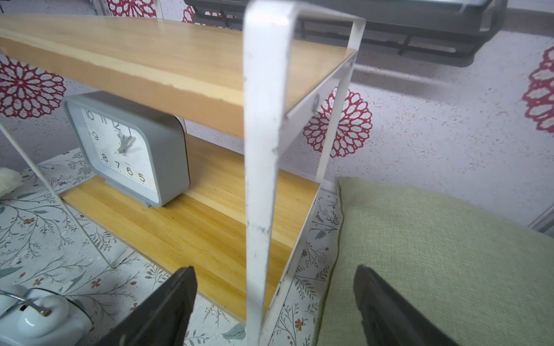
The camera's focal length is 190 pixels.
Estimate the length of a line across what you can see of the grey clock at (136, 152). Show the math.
True size ~ 15.5 cm
Opposite edges: (75, 131), (188, 170)
Size in the image = sqrt((188 - 75)**2 + (170 - 131)**2) = 120 px
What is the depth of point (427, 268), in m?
0.246
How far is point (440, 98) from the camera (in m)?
0.379
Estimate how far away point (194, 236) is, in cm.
21.9
